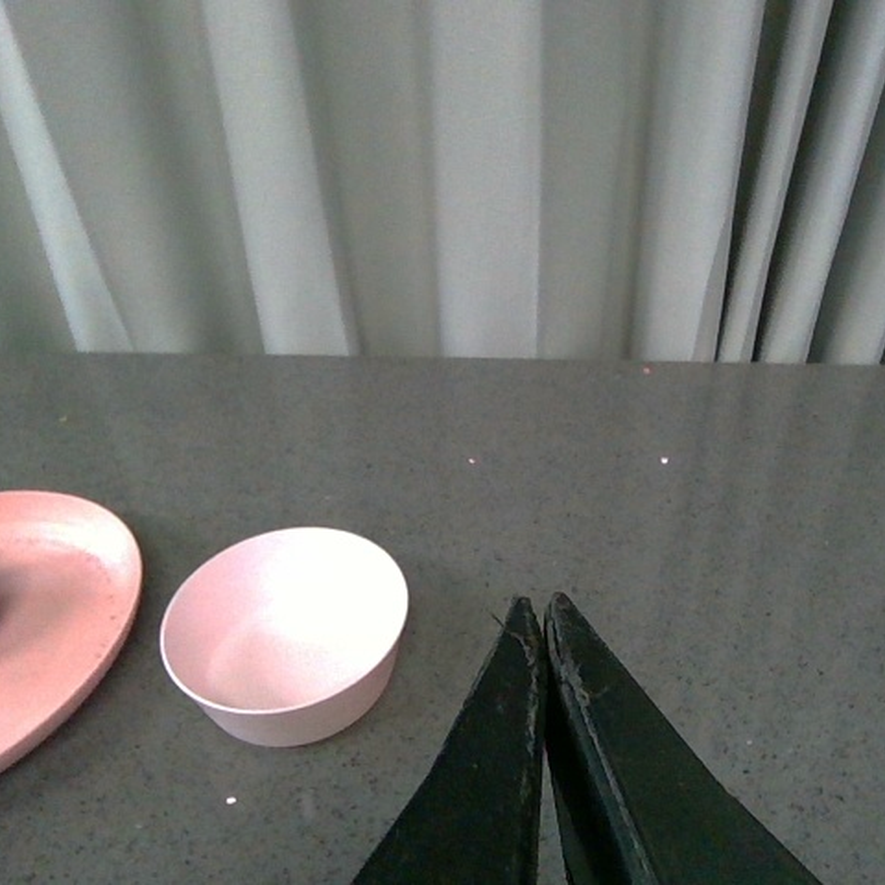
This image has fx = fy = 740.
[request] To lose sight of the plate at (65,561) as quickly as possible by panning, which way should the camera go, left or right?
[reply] right
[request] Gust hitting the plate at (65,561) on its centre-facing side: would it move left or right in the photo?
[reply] left
